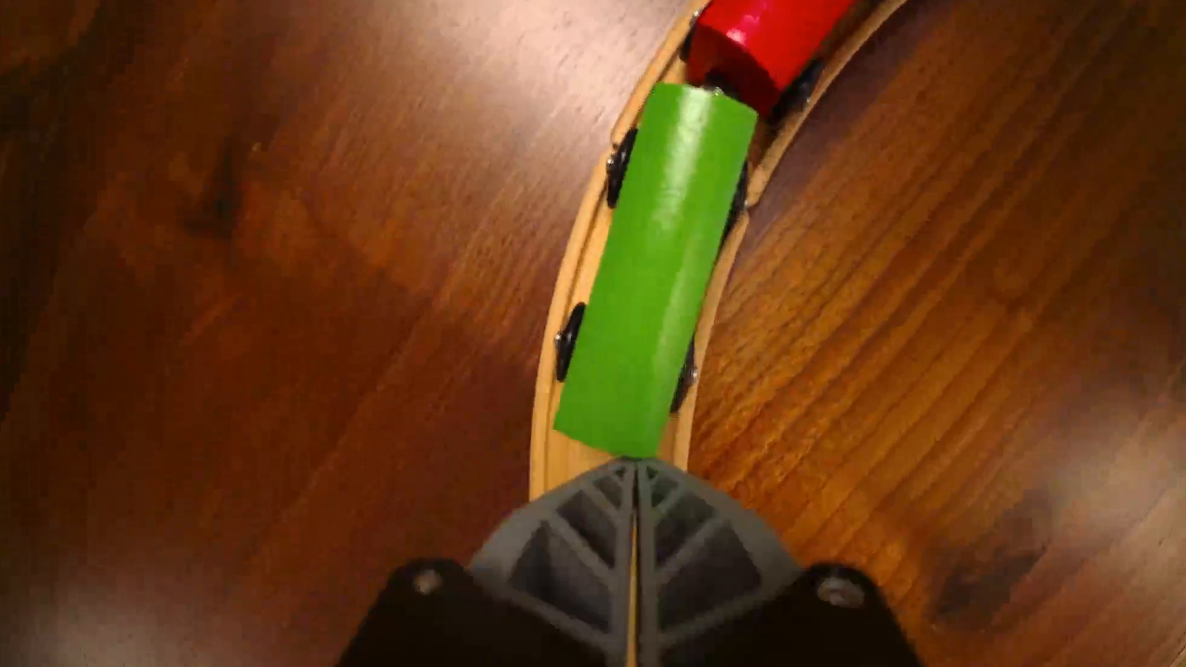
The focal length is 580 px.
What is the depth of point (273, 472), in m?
0.160
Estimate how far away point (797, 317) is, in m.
0.156
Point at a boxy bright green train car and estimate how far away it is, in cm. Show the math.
Location: (623, 345)
Edges: (594, 447), (706, 90)
Apparent size = √((706 - 594)² + (447 - 90)²) = 374 px
Actual size ≈ 7.9 cm
Depth = focal length · actual size / apparent size = 580 · 7.9 / 374 = 12.3 cm
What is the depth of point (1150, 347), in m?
0.155
